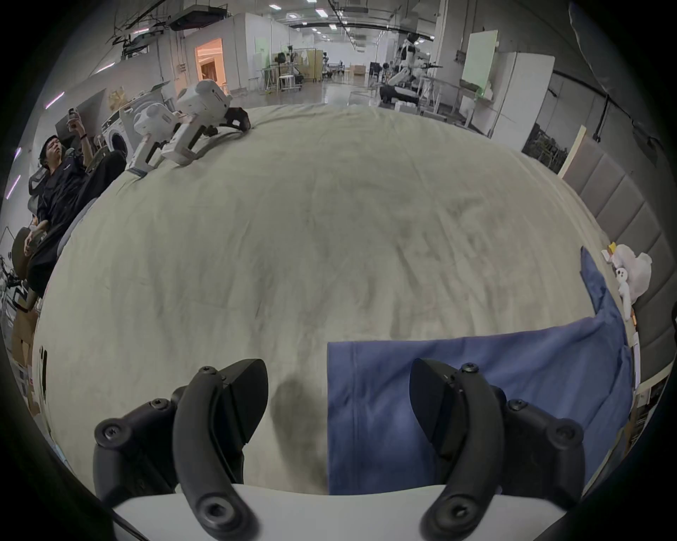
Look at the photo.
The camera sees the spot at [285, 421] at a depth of 9.9 cm.
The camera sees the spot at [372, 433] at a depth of 9.6 cm.
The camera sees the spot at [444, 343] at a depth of 13.1 cm.
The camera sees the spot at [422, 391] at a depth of 9.1 cm.
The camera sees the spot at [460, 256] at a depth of 18.0 cm.
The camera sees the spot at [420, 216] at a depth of 20.9 cm.
